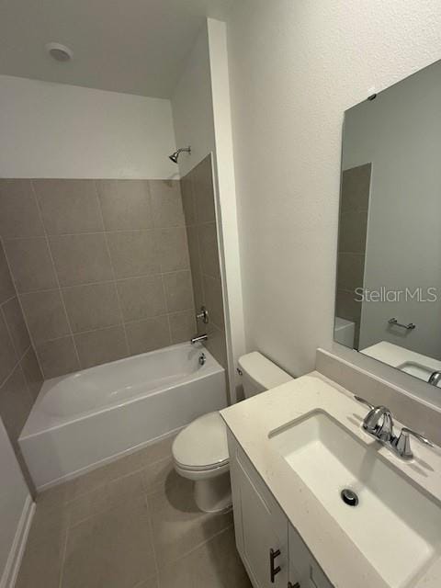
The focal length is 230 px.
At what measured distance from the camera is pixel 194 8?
44.4 inches

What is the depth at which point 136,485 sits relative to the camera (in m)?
1.46

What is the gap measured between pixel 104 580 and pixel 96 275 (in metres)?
1.79

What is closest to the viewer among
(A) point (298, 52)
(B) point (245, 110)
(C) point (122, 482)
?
(A) point (298, 52)

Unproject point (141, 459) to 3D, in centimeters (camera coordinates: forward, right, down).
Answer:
(164, -56, 117)

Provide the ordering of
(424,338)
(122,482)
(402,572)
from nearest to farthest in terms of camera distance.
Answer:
1. (402,572)
2. (424,338)
3. (122,482)

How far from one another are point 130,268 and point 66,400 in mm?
1197

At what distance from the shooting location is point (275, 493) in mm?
584

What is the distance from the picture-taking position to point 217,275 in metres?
1.65

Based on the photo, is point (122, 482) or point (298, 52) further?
point (122, 482)

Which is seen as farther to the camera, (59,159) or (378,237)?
(59,159)

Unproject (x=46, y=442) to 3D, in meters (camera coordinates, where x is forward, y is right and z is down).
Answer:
(1.44, -1.08, 0.92)

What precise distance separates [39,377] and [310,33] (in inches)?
101

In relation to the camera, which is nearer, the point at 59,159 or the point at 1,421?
the point at 1,421

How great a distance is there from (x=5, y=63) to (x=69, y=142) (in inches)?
17.9

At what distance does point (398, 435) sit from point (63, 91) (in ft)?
8.68

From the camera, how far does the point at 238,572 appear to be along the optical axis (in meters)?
1.04

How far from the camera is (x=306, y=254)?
3.30 ft

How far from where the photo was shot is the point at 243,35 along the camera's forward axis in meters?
1.12

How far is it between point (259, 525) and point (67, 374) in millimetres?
1914

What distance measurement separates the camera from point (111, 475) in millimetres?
1549

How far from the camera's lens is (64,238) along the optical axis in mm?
1826

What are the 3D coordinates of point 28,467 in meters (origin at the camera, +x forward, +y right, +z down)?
(1.43, -1.17, 1.06)
